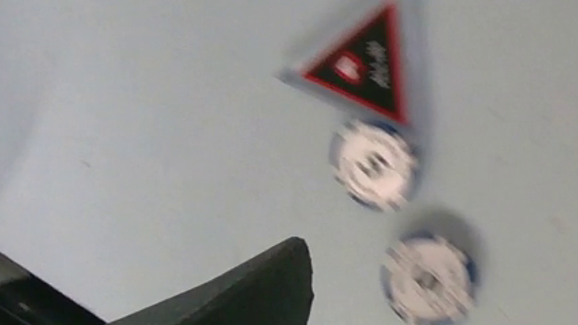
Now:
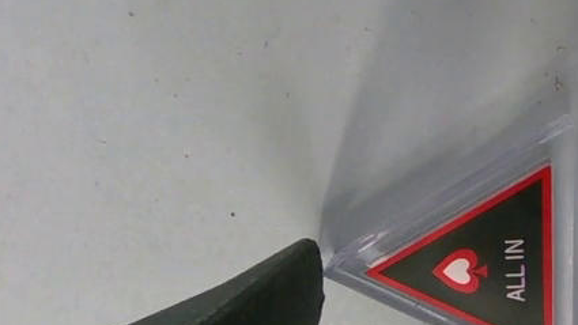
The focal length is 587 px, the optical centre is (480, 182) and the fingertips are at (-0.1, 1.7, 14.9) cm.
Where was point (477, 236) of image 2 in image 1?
[356, 45]
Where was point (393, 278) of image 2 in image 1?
[314, 76]
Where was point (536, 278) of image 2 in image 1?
[391, 71]
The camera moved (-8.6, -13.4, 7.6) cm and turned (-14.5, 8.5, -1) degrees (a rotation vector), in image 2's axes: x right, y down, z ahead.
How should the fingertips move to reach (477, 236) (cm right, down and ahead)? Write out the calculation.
Same point in image 1: (356, 45)
Lens distortion: small
With the camera's turn undone = (356, 45) rotated by (14.5, -8.5, 1) degrees = (247, -140)
Disparity in y = -140 - 236 = -376 px
Pixels from centre = -140 - 182 = -322 px
Depth = (focal length × move down - pixels from centre × move ahead) / disparity = (587 × (-13.4) - (-322) × 7.6) / (-376) = (-7865.8 - (-2447.2)) / (-376) = -5418.6 / (-376) = 14.4 cm
Right of the camera = (x - centre x) × depth / focal length = (477 - 480) × 14.4 / 587 = -0.1 cm
Down from the camera = (y - centre y) × depth / focal length = (236 - 182) × 14.4 / 587 = 1.3 cm
Offset = (right, down, depth) - fingertips = (-0.1, 1.3, 14.4) - (-0.1, 1.7, 14.9) = (0.0, -0.4, -0.5) cm
Would closing now pinch that exact spot? yes
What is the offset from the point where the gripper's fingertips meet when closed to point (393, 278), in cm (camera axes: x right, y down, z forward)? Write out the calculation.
Same point in image 1: (314, 76)
Lens distortion: small
With the camera's turn undone = (314, 76) rotated by (14.5, -8.5, 1) degrees = (199, -105)
Disparity in y = -105 - 278 = -383 px
Pixels from centre = -105 - 182 = -287 px
Depth = (focal length × move down - pixels from centre × move ahead) / disparity = (587 × (-13.4) - (-287) × 7.6) / (-383) = (-7865.8 - (-2181.2)) / (-383) = -5684.6 / (-383) = 14.8 cm
Right of the camera = (x - centre x) × depth / focal length = (393 - 480) × 14.8 / 587 = -2.2 cm
Down from the camera = (y - centre y) × depth / focal length = (278 - 182) × 14.8 / 587 = 2.4 cm
Offset = (right, down, depth) - fingertips = (-2.2, 2.4, 14.8) - (-0.1, 1.7, 14.9) = (-2.1, 0.7, -0.1) cm
Would closing now pinch that exact spot? maybe
